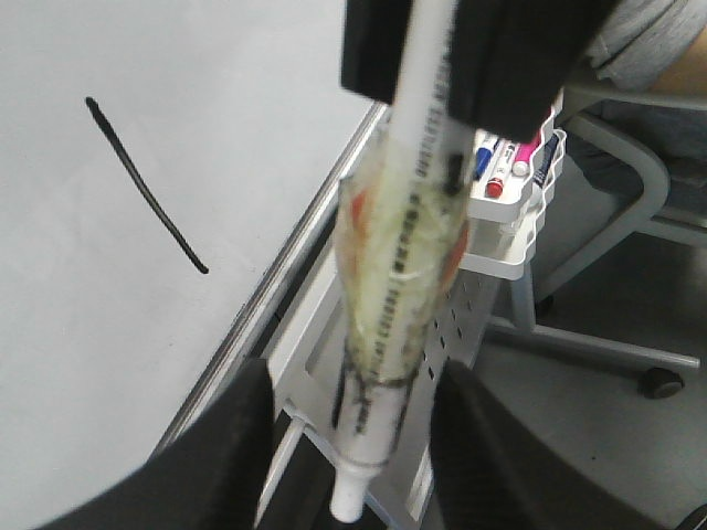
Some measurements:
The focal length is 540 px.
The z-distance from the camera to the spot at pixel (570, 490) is 7.0 cm.
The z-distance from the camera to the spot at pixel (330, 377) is 38.1 cm.
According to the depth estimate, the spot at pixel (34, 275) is 18.1 cm from the camera.
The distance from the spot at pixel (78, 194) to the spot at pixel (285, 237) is 12.6 cm.
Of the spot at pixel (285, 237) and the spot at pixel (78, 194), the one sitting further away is the spot at pixel (285, 237).
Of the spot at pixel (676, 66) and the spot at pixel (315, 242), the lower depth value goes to the spot at pixel (315, 242).
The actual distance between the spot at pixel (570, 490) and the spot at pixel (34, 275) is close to 17.4 cm.
